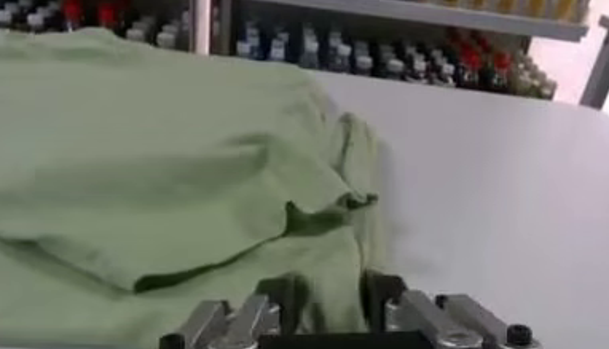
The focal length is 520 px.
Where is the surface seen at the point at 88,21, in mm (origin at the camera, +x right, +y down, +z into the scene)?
(-507, -359, 1295)

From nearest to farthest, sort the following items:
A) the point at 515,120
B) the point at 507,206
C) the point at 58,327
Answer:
the point at 58,327
the point at 507,206
the point at 515,120

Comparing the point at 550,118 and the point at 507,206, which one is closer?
the point at 507,206

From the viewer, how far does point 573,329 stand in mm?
227

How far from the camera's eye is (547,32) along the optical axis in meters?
1.254

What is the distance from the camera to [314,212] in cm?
28.0

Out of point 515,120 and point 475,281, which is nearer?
point 475,281

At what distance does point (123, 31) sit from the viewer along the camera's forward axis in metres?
1.297

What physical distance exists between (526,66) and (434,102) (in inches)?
44.14

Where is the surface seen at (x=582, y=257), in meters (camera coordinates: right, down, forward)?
(0.156, 0.046, 0.278)

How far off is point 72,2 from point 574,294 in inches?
52.23

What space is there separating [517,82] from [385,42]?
0.384 metres

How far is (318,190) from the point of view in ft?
0.959

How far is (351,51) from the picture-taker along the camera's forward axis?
137.8 cm

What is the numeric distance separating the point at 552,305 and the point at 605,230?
9.7 centimetres

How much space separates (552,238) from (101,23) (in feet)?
3.997

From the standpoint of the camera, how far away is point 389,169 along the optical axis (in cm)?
34.7

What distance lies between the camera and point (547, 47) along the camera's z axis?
1.670 metres

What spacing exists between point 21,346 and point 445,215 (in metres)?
0.219

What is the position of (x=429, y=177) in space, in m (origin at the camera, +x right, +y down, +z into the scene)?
(0.084, 0.002, 0.342)

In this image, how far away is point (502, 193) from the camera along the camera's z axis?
33.4 cm

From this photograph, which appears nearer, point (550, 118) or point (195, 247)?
point (195, 247)

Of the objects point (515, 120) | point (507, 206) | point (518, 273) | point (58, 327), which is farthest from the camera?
point (515, 120)
